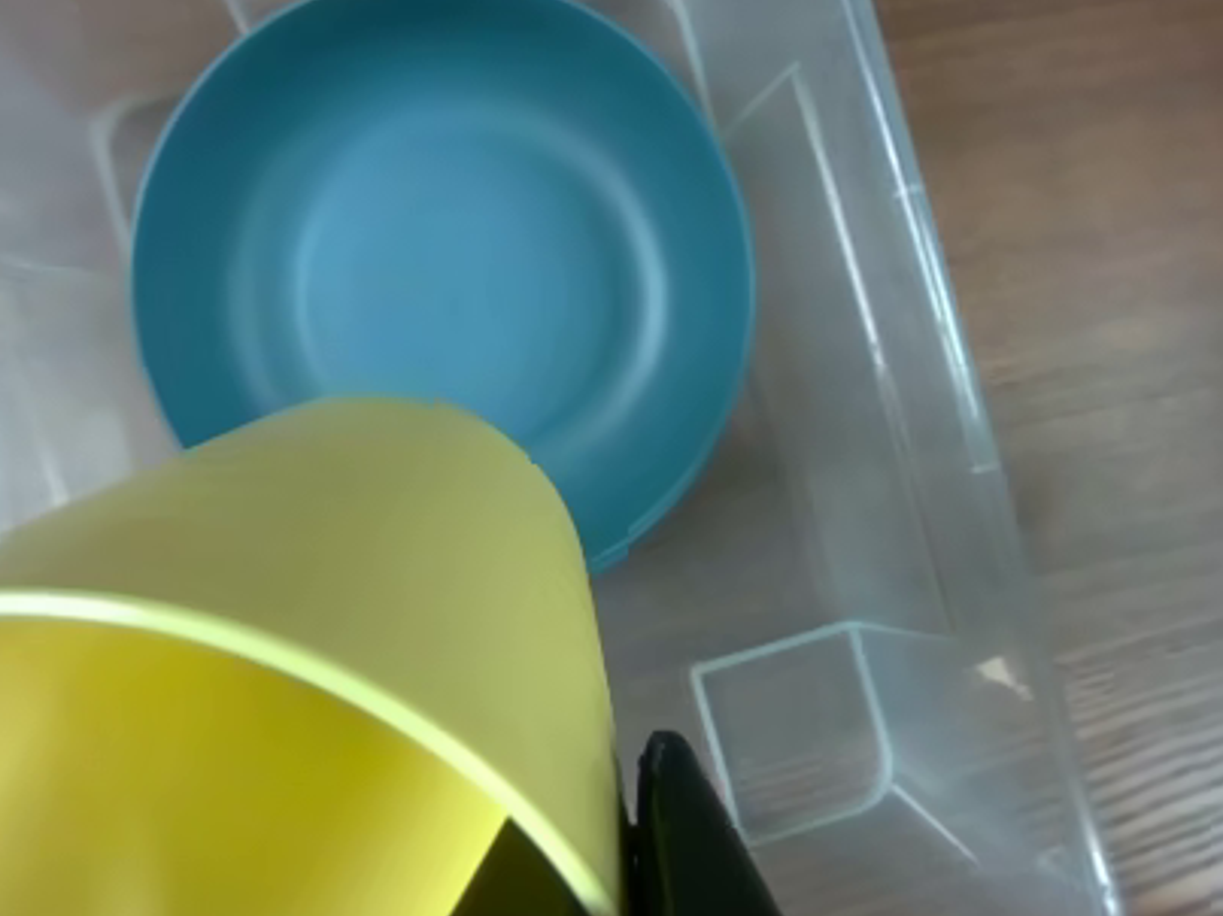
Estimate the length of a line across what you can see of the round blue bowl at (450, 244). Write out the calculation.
Real size ≈ 20.8 cm
Opposite edges: (156, 153), (748, 333)
Size in the image = √((748 − 156)² + (333 − 153)²) = 619 px
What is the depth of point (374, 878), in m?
0.12
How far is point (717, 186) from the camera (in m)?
0.34
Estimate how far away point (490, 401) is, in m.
0.37
